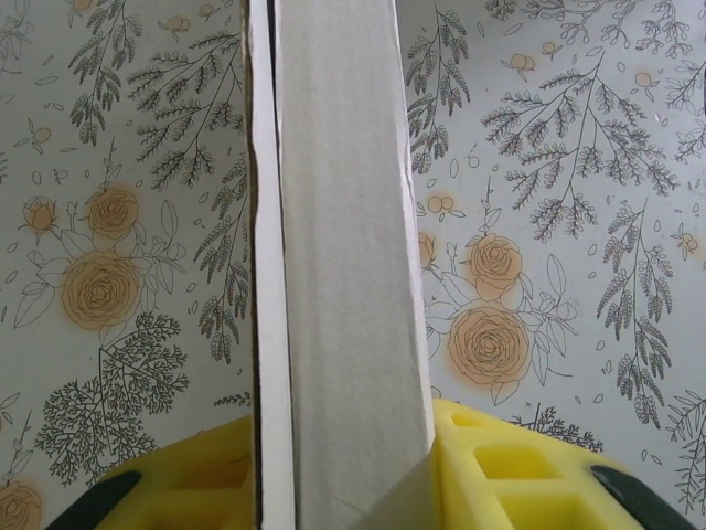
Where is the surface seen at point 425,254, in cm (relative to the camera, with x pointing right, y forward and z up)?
(3.5, 21.8, 0.6)

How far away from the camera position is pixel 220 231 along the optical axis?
222 millimetres

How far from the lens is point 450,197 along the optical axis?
0.225m

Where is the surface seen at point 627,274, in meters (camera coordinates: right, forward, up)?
(0.136, 0.214, -0.004)

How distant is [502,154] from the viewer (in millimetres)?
230

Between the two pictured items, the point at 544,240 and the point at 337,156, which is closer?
the point at 337,156

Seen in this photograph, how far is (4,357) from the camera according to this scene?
0.209 m

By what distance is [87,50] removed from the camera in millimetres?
250

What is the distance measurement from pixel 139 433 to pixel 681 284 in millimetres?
273

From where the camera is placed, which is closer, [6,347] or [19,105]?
[6,347]

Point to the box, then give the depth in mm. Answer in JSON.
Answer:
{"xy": [338, 276], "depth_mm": 75}

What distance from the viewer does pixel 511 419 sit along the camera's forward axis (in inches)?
7.81

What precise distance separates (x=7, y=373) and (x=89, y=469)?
2.50 inches

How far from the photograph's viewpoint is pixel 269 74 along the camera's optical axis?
0.080 meters

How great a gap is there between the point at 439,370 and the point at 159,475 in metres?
0.158

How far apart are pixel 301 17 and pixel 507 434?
0.290ft

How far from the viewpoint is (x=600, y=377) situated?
20.2 centimetres
